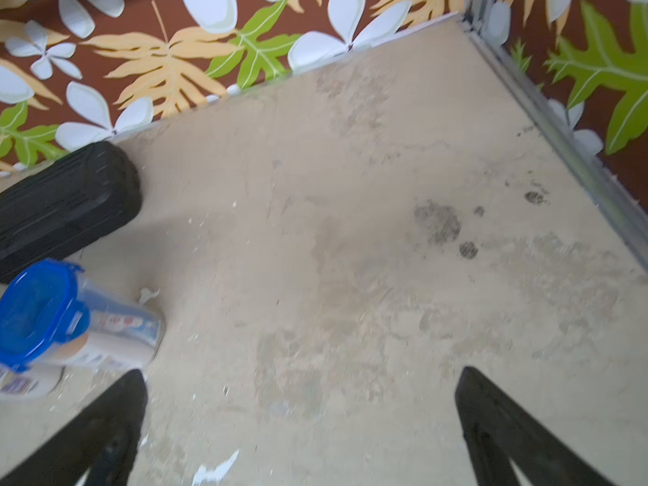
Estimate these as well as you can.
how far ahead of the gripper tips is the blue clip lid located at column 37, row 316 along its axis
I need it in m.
0.137

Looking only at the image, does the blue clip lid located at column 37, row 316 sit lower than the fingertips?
no

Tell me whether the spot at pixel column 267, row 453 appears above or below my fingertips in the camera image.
below

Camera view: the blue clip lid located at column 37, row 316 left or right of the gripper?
left

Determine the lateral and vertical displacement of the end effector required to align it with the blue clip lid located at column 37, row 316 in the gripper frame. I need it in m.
left by 0.227 / down by 0.110

